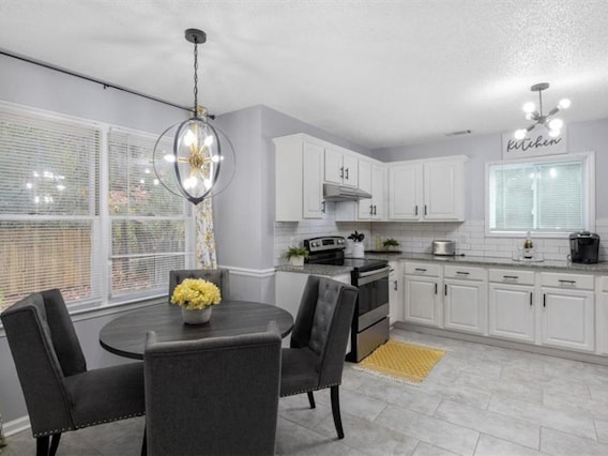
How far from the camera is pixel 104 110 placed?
114 inches

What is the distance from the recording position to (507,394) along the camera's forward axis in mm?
2867

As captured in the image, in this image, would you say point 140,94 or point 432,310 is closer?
point 140,94

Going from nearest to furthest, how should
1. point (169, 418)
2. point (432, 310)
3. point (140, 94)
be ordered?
point (169, 418)
point (140, 94)
point (432, 310)

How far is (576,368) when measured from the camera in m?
3.39

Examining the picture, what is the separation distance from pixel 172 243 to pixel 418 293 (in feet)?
9.70

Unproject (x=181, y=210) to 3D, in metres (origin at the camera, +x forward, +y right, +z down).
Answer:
(3.52, -1.23, -0.18)

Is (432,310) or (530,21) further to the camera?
(432,310)

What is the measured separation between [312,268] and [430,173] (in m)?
2.33

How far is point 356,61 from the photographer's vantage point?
252cm

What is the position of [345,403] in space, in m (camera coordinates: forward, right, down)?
(2.74, 0.32, 1.36)

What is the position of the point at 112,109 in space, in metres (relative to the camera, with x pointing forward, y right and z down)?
(2.94, -1.61, -1.00)

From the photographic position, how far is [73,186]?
2724 millimetres

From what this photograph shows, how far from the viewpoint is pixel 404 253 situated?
5069 mm

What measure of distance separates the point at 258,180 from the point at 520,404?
2.87 meters

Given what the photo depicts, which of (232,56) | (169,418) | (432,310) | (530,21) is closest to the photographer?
(169,418)

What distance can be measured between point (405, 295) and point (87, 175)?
12.1 ft

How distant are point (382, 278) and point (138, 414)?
2.80 metres

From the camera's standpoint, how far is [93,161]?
2.84m

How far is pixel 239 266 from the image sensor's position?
3.59 meters

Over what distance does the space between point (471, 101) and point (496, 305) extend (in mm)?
2218

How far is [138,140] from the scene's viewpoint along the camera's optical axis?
315 cm

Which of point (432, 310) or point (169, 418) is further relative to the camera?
point (432, 310)
